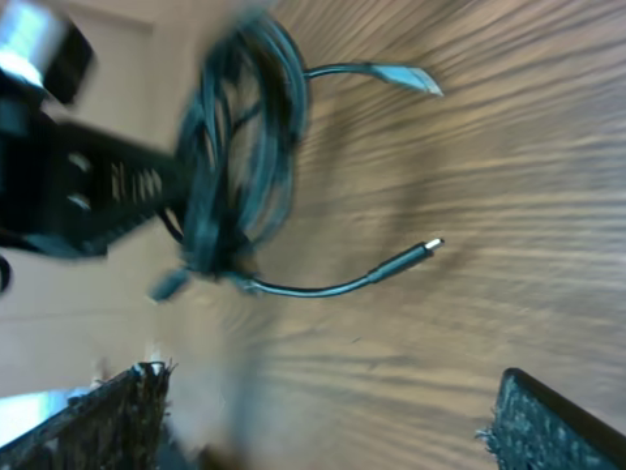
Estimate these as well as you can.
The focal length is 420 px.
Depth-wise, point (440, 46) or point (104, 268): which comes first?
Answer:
point (440, 46)
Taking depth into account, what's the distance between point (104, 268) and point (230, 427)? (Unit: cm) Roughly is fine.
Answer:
about 55 cm
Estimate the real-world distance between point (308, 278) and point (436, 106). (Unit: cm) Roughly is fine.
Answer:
about 16 cm
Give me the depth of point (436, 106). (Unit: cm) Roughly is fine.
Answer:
about 20 cm
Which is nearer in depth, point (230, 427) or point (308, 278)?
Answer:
point (308, 278)
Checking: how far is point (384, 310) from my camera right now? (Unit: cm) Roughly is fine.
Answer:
about 24 cm
